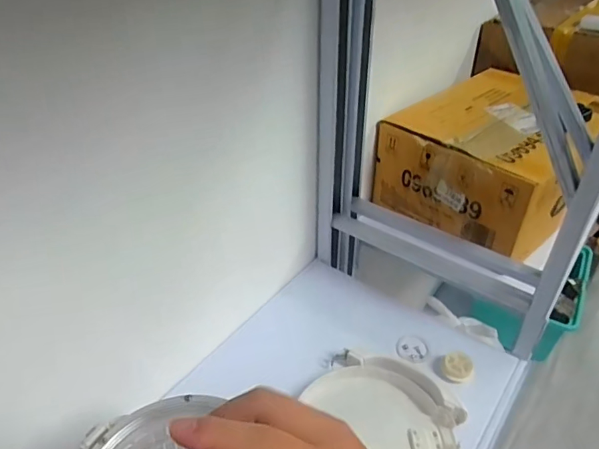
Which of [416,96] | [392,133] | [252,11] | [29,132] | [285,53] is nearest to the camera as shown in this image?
[29,132]

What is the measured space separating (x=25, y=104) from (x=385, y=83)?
36.97 inches

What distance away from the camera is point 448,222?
950mm

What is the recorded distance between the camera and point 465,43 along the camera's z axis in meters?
1.189

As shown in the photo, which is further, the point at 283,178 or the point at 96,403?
the point at 283,178

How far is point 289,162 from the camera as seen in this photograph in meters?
0.802

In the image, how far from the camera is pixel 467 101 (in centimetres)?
107.0

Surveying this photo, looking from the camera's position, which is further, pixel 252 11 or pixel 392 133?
pixel 392 133

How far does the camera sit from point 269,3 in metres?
0.626

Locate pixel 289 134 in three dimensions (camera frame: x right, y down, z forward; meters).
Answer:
(-0.016, -0.143, 0.772)

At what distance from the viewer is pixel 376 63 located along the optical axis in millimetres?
1272

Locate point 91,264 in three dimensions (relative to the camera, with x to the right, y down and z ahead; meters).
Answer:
(-0.269, 0.052, 0.629)

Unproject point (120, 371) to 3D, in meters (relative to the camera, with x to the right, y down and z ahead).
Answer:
(-0.243, 0.200, 0.659)

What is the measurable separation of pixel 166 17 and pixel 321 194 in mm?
401

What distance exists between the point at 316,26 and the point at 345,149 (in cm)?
21.7

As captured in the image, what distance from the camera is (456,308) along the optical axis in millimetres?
1718

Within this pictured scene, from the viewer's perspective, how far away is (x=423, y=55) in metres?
1.207

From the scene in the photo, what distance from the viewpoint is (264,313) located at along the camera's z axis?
86.5cm

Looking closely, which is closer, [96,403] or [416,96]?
[96,403]

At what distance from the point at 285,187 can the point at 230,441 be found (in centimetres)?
61.1

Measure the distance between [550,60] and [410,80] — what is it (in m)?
0.659

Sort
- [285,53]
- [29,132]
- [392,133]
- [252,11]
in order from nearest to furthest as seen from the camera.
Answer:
[29,132]
[252,11]
[285,53]
[392,133]

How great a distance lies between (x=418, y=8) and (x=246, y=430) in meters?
1.150
